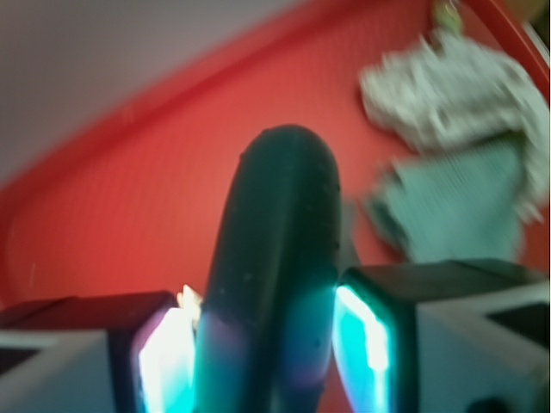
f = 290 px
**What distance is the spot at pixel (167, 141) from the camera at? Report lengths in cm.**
17.7

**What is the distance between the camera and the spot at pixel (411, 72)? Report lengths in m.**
0.137

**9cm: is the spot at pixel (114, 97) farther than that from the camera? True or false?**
true

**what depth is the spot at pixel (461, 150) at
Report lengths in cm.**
15.4

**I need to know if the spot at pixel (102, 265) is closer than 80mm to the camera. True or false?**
false

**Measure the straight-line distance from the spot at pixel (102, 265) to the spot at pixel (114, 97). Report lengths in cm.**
10.4

